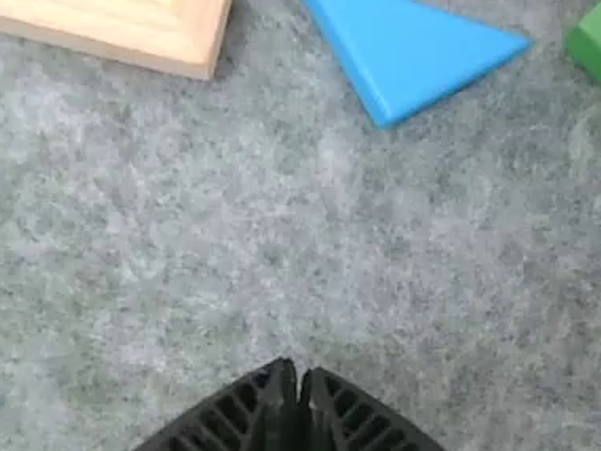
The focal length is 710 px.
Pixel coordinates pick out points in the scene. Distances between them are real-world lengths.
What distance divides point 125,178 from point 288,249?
0.111 ft

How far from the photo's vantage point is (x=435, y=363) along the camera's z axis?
0.14 metres

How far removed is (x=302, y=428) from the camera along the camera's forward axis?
124 mm

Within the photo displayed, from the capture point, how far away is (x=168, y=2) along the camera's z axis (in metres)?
0.14

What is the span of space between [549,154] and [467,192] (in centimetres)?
2.0

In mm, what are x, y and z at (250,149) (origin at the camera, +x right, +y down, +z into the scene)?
(-10, -15, 142)

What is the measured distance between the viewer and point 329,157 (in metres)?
0.14

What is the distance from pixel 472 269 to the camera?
14.2 cm

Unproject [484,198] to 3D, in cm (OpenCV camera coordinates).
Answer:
(3.8, -0.6, 14.4)

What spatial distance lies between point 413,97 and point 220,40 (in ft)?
0.12

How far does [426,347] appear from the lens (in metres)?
0.14

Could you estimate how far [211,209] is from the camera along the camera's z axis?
0.460 feet

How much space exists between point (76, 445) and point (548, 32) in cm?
12.5

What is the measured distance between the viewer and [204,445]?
0.350 feet

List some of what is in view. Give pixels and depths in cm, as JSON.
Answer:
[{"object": "worktop", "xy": [65, 236], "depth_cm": 13.8}, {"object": "light-blue triangle", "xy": [399, 40], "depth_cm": 13.8}, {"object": "empty tray", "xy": [34, 5], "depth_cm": 13.3}]
